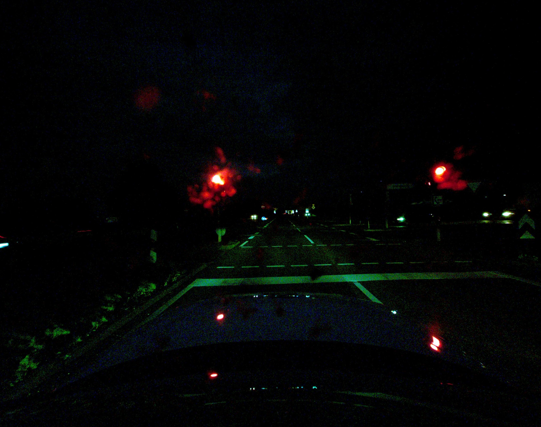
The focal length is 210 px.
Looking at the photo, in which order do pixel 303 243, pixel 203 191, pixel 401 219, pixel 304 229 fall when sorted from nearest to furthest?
1. pixel 303 243
2. pixel 304 229
3. pixel 401 219
4. pixel 203 191

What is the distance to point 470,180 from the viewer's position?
9963 mm

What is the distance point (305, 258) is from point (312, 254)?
724 millimetres

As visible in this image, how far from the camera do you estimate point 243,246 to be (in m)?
10.0

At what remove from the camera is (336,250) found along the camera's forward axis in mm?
8250

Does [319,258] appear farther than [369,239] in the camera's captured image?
No

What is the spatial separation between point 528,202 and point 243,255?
107ft

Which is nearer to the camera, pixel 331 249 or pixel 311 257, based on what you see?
pixel 311 257

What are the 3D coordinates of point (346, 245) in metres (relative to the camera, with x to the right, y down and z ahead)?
(3.48, 1.46, 9.54)

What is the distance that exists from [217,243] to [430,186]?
35.0 ft

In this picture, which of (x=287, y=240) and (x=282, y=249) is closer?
(x=282, y=249)

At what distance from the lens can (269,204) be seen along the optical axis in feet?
116

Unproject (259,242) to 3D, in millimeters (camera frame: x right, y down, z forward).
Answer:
(-564, 1530, 11239)

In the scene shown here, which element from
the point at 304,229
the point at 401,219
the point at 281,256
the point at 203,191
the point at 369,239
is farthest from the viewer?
the point at 203,191

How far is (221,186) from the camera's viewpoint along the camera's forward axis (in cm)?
1114

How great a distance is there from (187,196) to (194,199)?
44.9 inches

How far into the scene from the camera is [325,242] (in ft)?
34.7

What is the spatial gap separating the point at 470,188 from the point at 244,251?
442 inches

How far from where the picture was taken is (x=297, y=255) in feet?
24.8

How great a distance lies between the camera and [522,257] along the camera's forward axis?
222 inches

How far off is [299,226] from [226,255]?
18.1 m

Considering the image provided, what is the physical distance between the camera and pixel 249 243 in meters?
11.0

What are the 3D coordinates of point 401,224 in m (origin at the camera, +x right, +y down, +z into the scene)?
(14.61, 1.22, 23.08)
